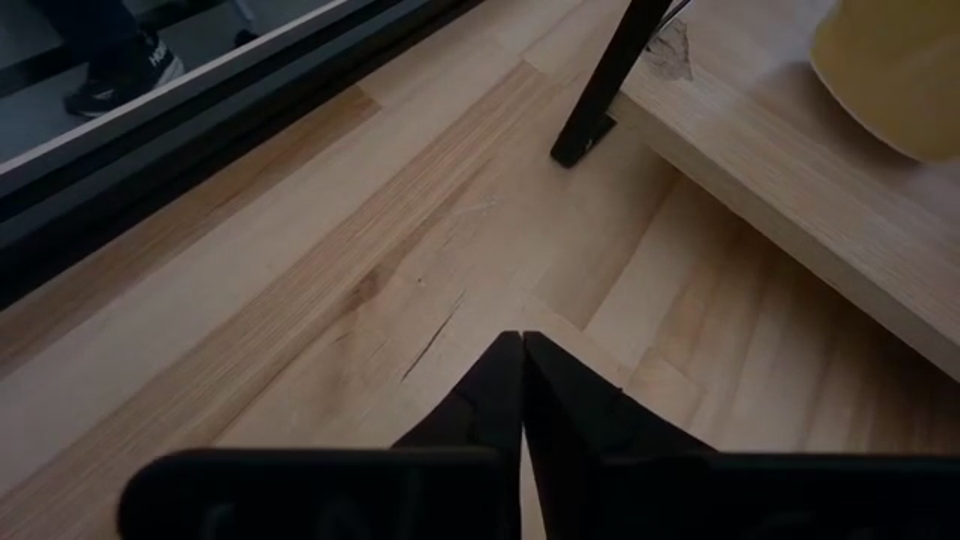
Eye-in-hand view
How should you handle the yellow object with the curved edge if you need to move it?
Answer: Grip it gently and keep it steady, lifting it clear of the surface before moving it sideways.
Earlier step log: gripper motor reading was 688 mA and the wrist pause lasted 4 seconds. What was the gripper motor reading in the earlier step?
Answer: The gripper motor reading was 688 mA.
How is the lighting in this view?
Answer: The scene is rather dim, with the gripper in the foreground looking almost completely black.
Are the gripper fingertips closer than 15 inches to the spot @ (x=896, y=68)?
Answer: yes
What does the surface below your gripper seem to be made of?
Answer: It seems to be made of wood, with strips of visible grain joined together.
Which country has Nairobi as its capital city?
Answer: Nairobi is the capital of Kenya.
